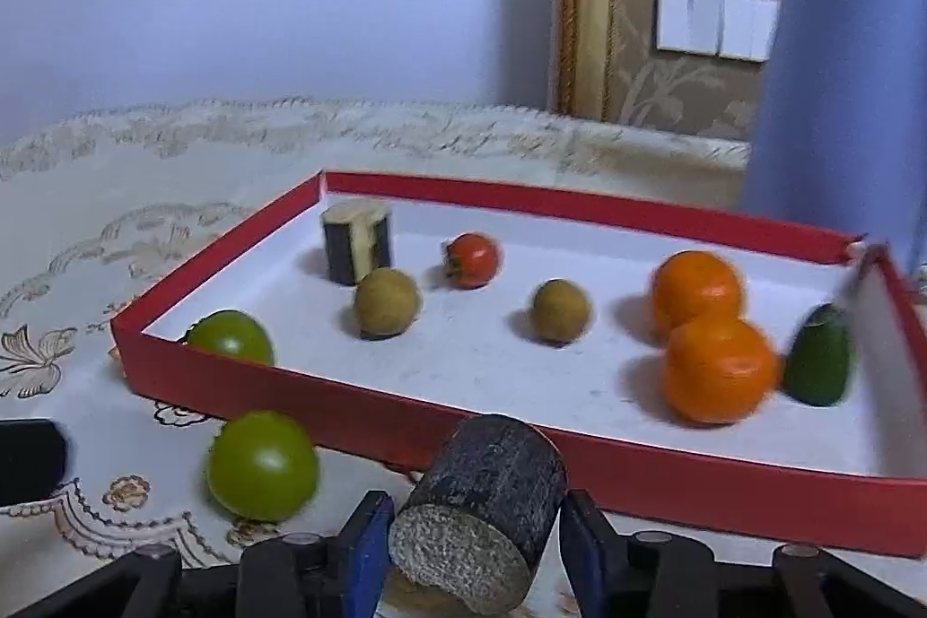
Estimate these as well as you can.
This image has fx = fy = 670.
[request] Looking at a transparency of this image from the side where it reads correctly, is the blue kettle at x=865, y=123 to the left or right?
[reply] right
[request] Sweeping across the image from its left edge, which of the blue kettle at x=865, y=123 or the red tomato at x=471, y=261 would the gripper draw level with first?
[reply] the red tomato
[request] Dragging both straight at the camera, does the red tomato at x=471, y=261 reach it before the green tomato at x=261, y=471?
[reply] no
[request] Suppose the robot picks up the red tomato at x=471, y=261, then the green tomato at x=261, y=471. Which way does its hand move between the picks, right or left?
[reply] left
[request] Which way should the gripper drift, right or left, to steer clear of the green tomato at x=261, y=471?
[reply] right
